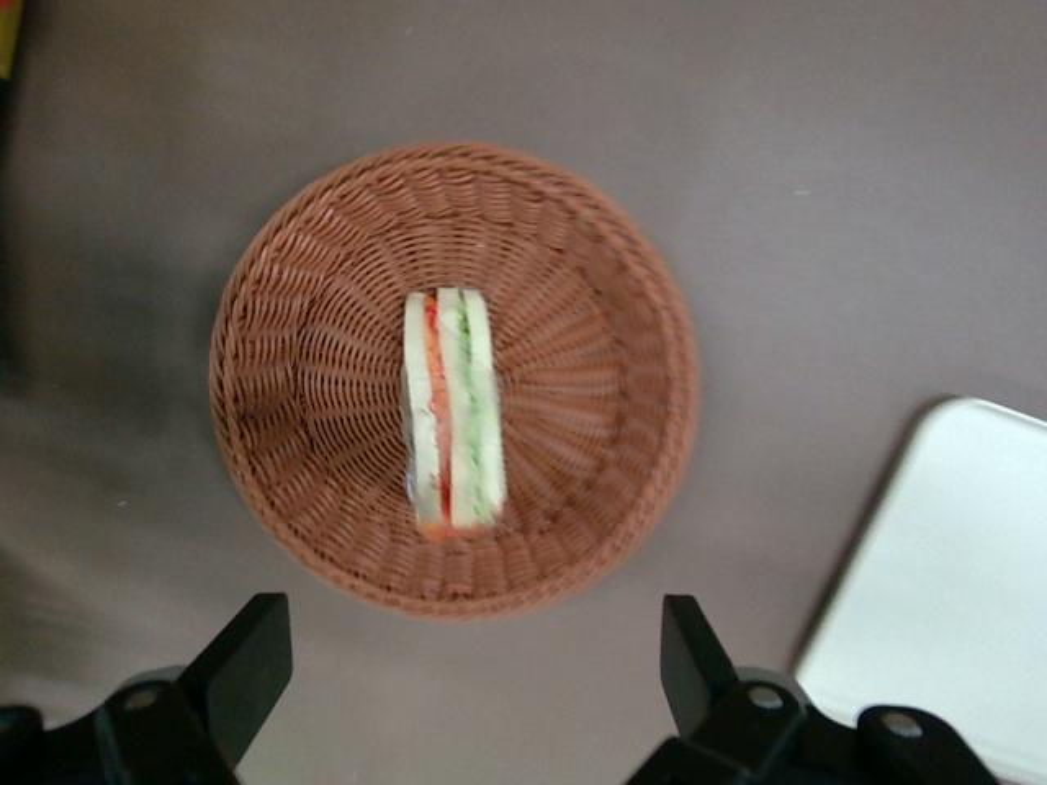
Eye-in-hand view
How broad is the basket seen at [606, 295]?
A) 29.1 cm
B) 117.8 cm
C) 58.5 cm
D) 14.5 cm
A
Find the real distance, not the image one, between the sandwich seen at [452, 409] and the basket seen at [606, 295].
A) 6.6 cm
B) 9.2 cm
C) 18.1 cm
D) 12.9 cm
D
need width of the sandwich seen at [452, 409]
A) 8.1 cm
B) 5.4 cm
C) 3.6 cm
B
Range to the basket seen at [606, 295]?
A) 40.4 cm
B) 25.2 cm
A
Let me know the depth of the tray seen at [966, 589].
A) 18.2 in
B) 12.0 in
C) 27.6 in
A
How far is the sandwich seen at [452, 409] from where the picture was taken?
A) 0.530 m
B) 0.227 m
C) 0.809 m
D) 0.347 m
D
